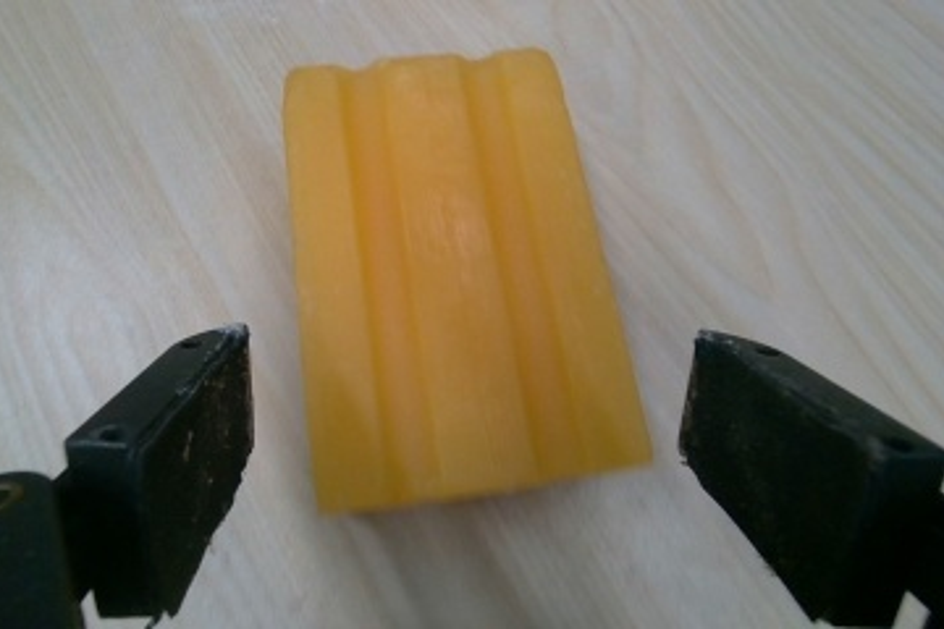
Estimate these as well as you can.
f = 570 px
Give me the width of the yellow ridged soap bar, please. Use a full sentence.
The real-world width of the yellow ridged soap bar is close to 70 mm.
Give me the longest visible dimension of the yellow ridged soap bar. Use a full sentence.
From one end to the other, the yellow ridged soap bar is roughly 106 mm.
For this image, determine the depth of the yellow ridged soap bar. Use a full sentence.
The z-distance from the camera to the yellow ridged soap bar is 129 mm.
